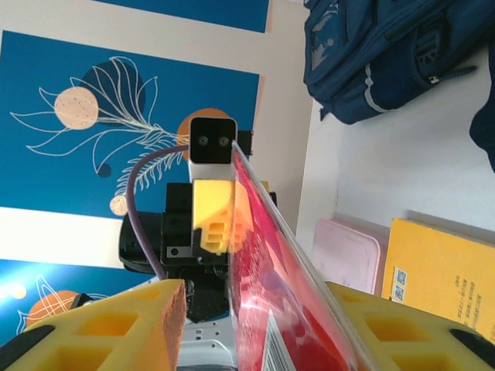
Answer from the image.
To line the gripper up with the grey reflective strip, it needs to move 152 mm right.
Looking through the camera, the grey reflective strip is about 388 mm away.
